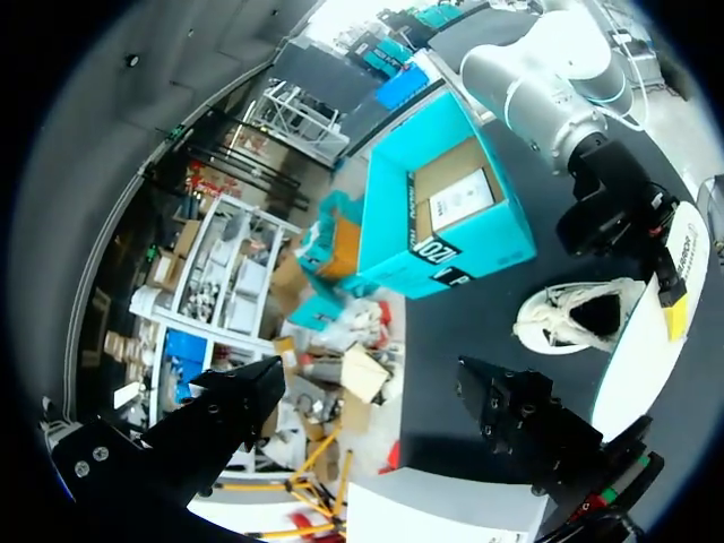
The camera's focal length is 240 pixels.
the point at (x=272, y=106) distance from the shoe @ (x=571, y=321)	426 cm
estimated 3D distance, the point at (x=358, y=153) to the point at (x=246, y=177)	143 cm
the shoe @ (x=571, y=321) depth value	20 cm
